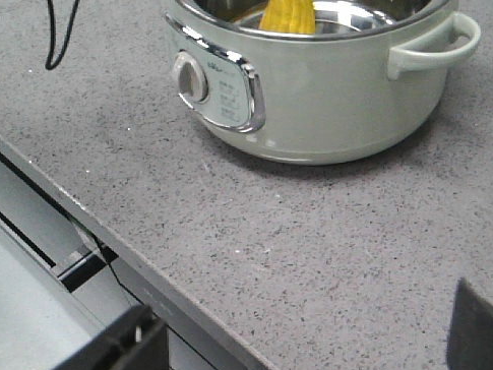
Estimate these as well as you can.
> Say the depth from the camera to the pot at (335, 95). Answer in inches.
approx. 14.1 in
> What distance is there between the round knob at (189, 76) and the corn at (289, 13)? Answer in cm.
approx. 11.2 cm
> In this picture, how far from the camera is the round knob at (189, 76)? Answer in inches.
approx. 14.9 in
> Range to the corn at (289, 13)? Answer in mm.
approx. 429 mm
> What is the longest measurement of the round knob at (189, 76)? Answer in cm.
approx. 3.8 cm
